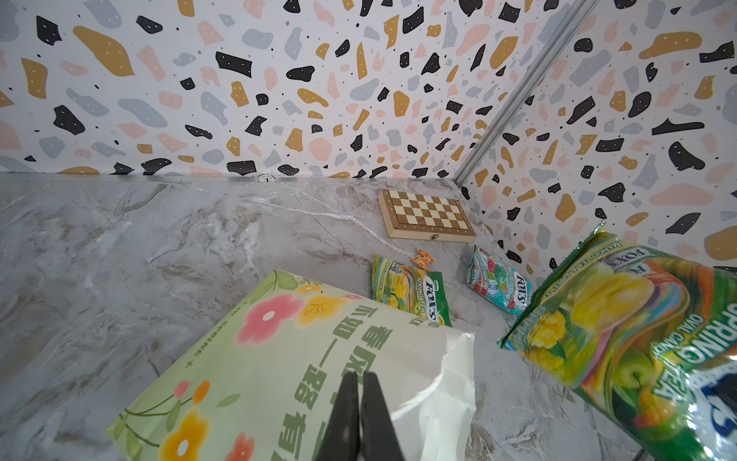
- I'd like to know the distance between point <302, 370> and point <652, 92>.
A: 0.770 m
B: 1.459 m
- A
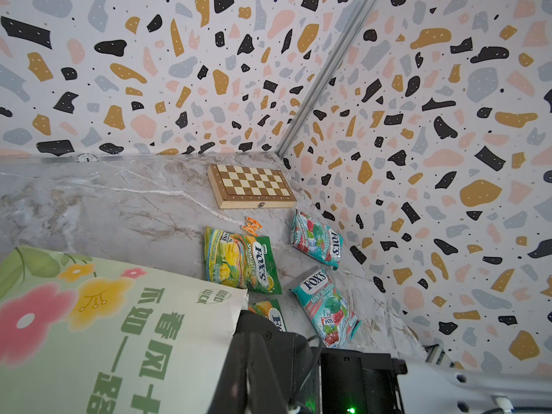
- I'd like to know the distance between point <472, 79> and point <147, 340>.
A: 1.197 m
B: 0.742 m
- B
